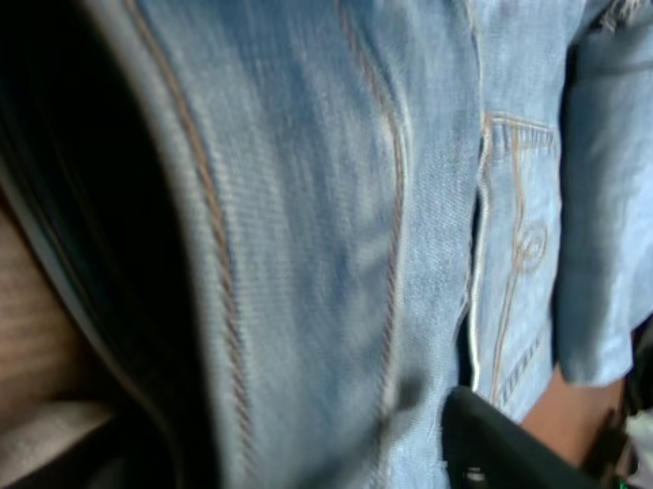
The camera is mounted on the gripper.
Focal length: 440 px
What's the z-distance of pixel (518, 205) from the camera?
18.0 cm.

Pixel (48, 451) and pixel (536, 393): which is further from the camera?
Pixel (536, 393).

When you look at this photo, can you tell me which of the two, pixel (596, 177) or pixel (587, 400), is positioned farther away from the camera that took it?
Pixel (587, 400).

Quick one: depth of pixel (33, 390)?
7.6 cm.

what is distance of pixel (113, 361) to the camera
7.8 cm.

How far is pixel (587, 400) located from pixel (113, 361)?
48.2 cm.

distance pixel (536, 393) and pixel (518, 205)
13.6 cm.

